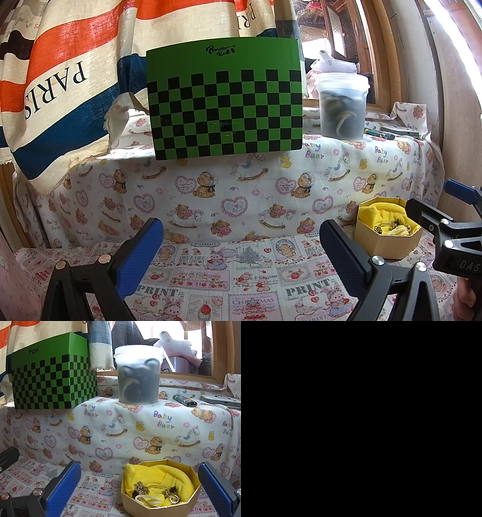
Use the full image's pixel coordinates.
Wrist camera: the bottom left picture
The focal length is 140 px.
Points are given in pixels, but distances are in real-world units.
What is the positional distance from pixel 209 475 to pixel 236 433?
18.2 cm

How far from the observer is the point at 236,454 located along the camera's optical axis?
205mm

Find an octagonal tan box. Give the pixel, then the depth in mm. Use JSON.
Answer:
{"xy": [161, 509], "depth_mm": 133}

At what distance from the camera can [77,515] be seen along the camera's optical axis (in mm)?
167

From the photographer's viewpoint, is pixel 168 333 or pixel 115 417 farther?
pixel 168 333

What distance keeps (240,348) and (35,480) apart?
603 millimetres

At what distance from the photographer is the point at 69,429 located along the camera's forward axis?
0.26 metres

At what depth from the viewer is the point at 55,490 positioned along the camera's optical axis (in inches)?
2.74

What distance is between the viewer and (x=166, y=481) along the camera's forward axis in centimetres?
21.3

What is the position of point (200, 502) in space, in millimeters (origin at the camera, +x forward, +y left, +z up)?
(173, -131, -143)

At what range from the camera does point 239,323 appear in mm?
211

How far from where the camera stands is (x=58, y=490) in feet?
0.24

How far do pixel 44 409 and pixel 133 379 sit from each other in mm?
194

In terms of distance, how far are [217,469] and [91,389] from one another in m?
0.33

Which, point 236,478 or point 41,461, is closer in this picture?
point 236,478

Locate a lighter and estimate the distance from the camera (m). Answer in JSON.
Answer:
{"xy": [185, 401], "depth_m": 0.233}

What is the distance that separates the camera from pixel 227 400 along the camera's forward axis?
0.22m

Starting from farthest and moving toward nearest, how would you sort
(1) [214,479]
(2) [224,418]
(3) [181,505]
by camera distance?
(2) [224,418] → (3) [181,505] → (1) [214,479]

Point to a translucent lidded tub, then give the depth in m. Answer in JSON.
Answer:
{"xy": [139, 375], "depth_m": 0.226}

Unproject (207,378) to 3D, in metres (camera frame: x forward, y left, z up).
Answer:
(0.324, -0.242, 0.119)
